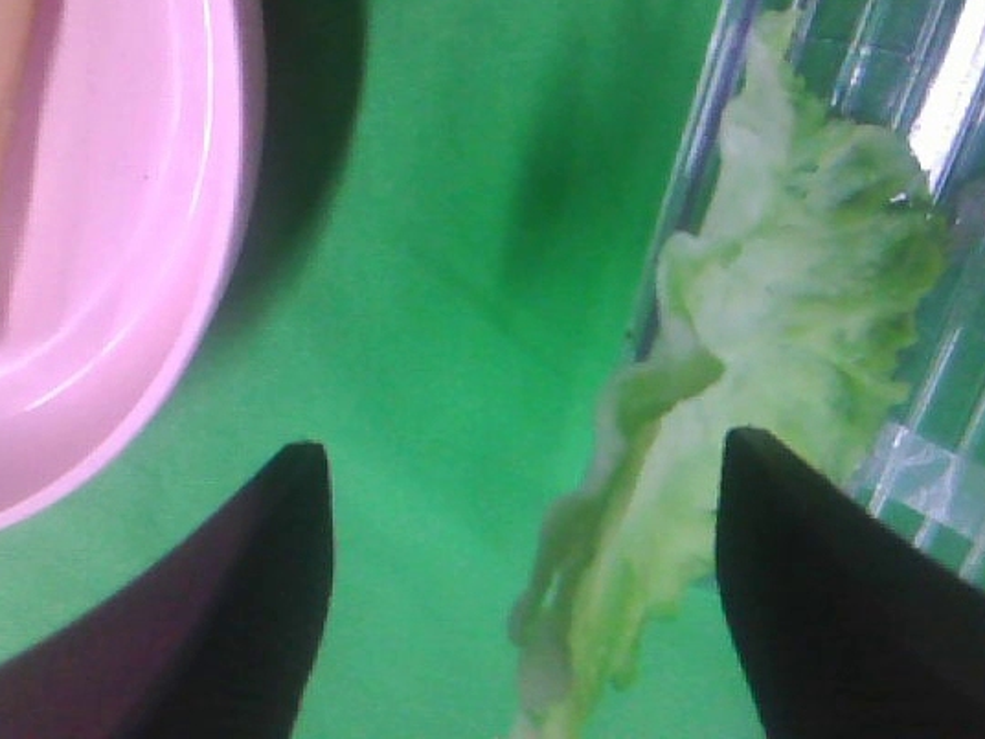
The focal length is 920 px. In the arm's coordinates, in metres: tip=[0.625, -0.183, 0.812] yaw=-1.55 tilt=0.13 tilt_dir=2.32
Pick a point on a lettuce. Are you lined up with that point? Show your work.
Lettuce: pixel (789, 302)
Where the gripper would land: (537, 287)
Offset right in the image ≈ 0.046 m
Offset up in the image ≈ 0.002 m
Image right, in the arm's axes = (cos(yaw), sin(yaw)) = (cos(-1.55), sin(-1.55)) = (0.021, -1.000)
Image up, in the arm's axes = (-sin(yaw), cos(yaw)) = (1.000, 0.021)
Move = offset right × image right + offset up × image up = 0.046 × (0.021, -1.000) + 0.002 × (1.000, 0.021) = (0.003, -0.046) m
Goal = tip + move = (0.625, -0.183) + (0.003, -0.046) = (0.628, -0.229) m
Length of the move = √(0.003² + (-0.046)²) = 0.046 m
Lined up (within 0.02 m)? 0.046 ≥ 0.02, so no
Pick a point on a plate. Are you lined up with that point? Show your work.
Plate: pixel (131, 170)
Where the gripper would land: (537, 287)
Offset right in the image ≈ -0.077 m
Offset up in the image ≈ 0.020 m
Image right, in the arm's axes = (cos(yaw), sin(yaw)) = (cos(-1.55), sin(-1.55)) = (0.021, -1.000)
Image up, in the arm's axes = (-sin(yaw), cos(yaw)) = (1.000, 0.021)
Move = offset right × image right + offset up × image up = -0.077 × (0.021, -1.000) + 0.020 × (1.000, 0.021) = (0.018, 0.077) m
Goal = tip + move = (0.625, -0.183) + (0.018, 0.077) = (0.643, -0.106) m
Length of the move = √(0.018² + 0.077²) = 0.079 m
Lined up (within 0.02 m)? 0.079 ≥ 0.02, so no
